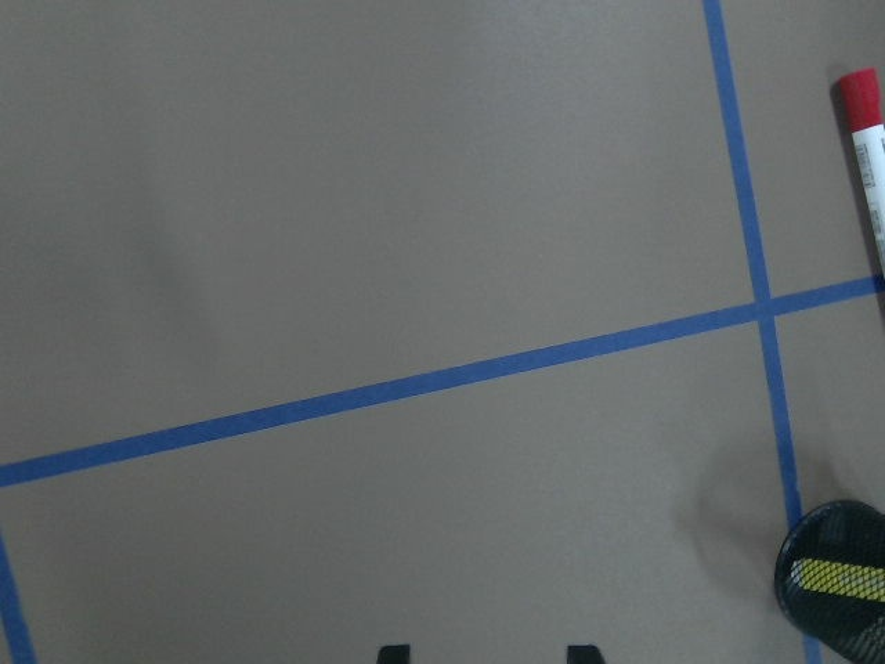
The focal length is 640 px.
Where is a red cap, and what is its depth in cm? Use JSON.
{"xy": [859, 86], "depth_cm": 34.0}
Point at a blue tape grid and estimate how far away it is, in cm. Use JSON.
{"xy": [766, 307], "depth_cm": 35.1}
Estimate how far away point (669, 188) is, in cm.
33.7
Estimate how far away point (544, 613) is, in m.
0.341
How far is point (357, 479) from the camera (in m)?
0.320
